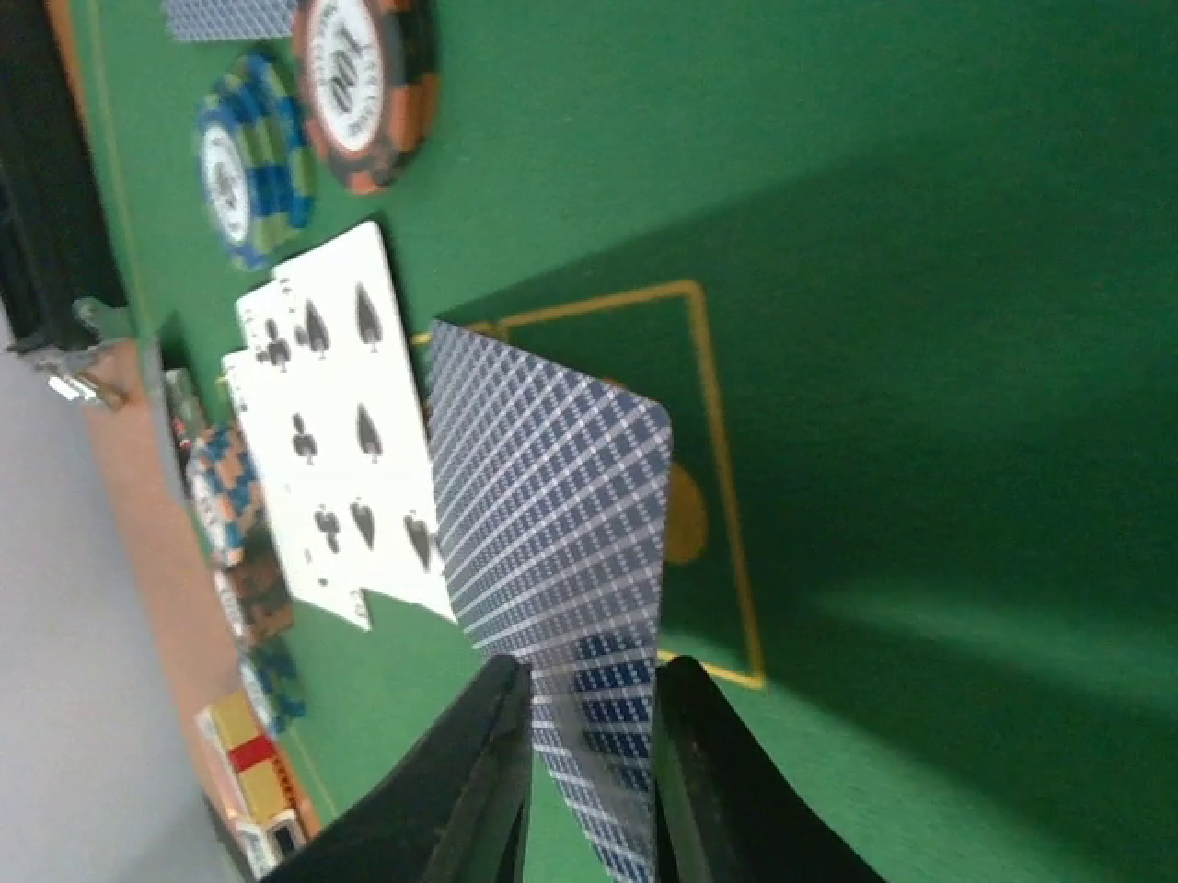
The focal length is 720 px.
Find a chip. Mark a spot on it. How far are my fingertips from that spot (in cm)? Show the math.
Where the fingertips would meet: at (597, 695), depth ≈ 9.5 cm
Chip: at (234, 175), depth ≈ 16.2 cm
Ahead = object depth − fingertip depth = 16.2 − 9.5 = 6.7 cm
Right of the fingertips ≈ -8.2 cm
Down from the fingertips ≈ -9.4 cm
Total distance = √(ahead² + right² + down²) = √(6.7² + (-8.2)² + (-9.4)²) = 14.2 cm
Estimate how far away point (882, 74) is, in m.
0.064
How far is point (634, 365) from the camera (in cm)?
9.8
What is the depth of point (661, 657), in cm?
10.9
